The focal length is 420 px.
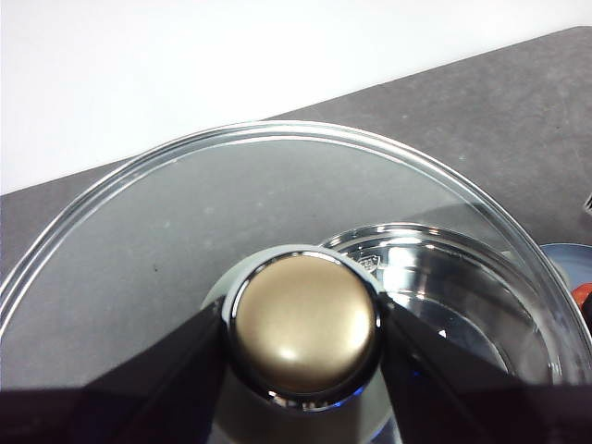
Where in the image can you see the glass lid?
(185, 203)

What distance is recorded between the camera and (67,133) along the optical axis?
0.693 metres

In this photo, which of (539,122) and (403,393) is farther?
(539,122)

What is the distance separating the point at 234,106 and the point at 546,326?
2.285ft

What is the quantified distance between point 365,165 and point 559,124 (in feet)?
1.240

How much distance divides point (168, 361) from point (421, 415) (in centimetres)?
5.6

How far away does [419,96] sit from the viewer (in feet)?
2.733

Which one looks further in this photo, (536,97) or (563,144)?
(536,97)

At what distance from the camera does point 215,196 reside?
0.651 meters

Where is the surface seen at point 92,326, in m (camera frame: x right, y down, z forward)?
(-0.260, 0.129, 0.521)

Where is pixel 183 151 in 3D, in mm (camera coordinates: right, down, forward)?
(-54, -32, 189)

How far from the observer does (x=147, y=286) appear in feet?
1.821

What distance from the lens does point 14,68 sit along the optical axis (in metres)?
0.606

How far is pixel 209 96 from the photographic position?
0.749m

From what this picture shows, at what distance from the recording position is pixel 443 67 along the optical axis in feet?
2.982

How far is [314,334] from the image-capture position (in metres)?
0.104

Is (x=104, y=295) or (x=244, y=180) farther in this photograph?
(x=244, y=180)

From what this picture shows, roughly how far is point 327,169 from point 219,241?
0.625 ft

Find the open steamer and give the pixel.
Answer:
[443, 286]
